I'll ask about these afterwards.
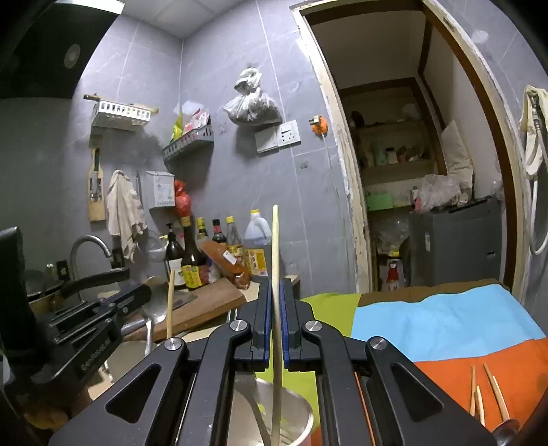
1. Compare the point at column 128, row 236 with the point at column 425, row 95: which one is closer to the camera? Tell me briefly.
The point at column 128, row 236, it seems.
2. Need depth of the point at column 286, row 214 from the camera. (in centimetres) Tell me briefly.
Somewhere near 74 cm.
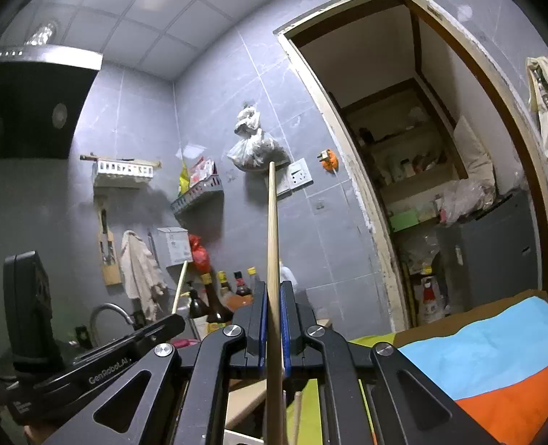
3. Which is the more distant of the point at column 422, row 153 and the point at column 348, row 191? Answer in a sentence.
It would be the point at column 422, row 153.
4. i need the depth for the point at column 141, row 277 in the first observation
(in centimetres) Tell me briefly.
Maybe 72 cm.
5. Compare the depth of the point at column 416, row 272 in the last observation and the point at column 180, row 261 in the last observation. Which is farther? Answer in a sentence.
The point at column 416, row 272 in the last observation is more distant.
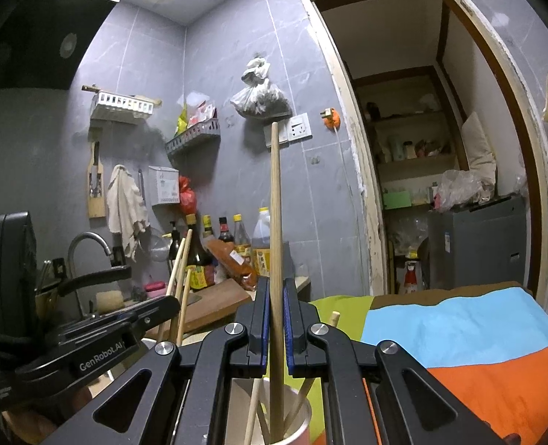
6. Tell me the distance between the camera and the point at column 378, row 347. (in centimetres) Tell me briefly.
Depth: 7 cm.
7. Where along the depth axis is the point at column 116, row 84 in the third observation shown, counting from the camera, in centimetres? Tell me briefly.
Somewhere near 66 cm.
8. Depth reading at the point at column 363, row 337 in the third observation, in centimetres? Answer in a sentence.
It's about 30 cm away.
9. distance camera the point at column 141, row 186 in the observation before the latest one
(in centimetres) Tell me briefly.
Estimated at 83 cm.
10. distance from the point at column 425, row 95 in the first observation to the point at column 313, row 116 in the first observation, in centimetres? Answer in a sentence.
They're about 161 cm apart.
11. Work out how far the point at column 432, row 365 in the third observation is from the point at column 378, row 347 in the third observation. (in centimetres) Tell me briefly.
Somewhere around 24 cm.
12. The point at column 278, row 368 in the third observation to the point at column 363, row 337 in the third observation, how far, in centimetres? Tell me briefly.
Straight line: 27 cm.
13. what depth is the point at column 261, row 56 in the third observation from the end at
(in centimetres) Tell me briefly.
Roughly 70 cm from the viewpoint.
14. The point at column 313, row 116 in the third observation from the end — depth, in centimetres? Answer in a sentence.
Its depth is about 66 cm.
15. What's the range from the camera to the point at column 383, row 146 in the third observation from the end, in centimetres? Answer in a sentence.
It's roughly 165 cm from the lens.
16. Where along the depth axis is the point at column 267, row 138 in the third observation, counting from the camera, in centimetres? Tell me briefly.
78 cm.
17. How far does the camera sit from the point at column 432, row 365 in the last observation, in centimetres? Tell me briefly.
19 cm from the camera.
